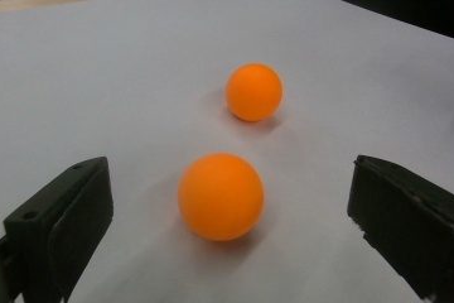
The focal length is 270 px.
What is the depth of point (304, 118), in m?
0.214
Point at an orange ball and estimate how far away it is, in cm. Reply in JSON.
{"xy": [220, 195], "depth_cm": 11.1}
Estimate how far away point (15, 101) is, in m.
0.189
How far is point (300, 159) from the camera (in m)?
0.181
